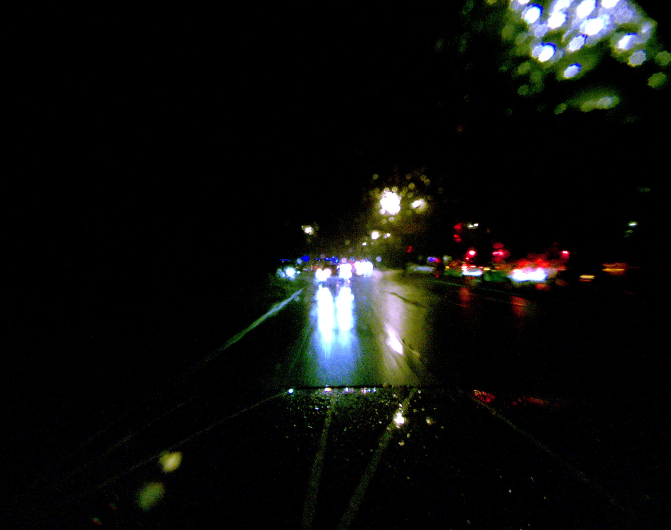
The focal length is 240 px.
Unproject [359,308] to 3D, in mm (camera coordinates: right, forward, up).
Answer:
(842, 8868, -1524)

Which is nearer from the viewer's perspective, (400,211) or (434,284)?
(434,284)

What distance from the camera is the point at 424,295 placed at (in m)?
11.6

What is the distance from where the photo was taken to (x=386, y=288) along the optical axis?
1564cm

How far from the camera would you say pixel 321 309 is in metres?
8.94

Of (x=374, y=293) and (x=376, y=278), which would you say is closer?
(x=374, y=293)

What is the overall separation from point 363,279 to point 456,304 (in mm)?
14767

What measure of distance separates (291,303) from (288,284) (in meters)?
6.15

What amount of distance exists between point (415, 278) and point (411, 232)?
7.59 metres

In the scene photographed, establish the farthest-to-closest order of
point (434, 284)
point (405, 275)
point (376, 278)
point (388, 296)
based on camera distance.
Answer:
point (405, 275) > point (376, 278) > point (434, 284) > point (388, 296)

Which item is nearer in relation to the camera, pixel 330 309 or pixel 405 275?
pixel 330 309

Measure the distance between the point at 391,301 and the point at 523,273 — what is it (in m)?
9.21

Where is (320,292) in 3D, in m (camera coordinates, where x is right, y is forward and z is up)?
(-0.99, 14.22, -1.51)

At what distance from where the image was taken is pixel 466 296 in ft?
35.9

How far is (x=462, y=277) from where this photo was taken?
20.8 m

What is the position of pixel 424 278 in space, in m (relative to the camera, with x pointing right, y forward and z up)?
(8.02, 21.59, -0.99)

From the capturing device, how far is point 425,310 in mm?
8029

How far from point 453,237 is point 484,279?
2367cm

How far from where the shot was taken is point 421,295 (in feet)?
38.9

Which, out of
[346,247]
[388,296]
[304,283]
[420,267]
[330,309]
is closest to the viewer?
[330,309]

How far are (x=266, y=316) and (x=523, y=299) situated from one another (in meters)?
10.3

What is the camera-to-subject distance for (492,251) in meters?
38.0

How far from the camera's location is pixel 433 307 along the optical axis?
28.2ft
